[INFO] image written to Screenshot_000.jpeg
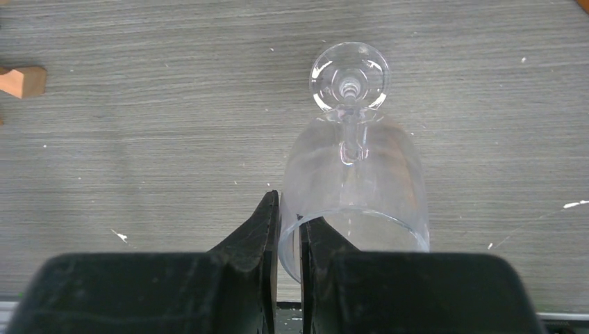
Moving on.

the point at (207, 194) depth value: 32.4 cm
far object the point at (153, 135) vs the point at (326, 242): the point at (153, 135)
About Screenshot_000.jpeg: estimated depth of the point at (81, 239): 36.6 cm
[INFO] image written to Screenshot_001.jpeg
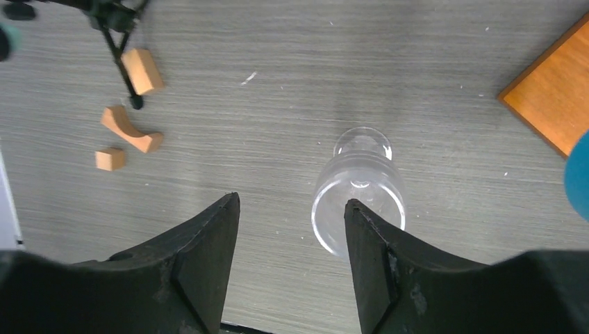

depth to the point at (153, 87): 36.8 cm
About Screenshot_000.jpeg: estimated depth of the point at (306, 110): 27.7 cm
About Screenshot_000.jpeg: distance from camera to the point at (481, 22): 23.6 cm
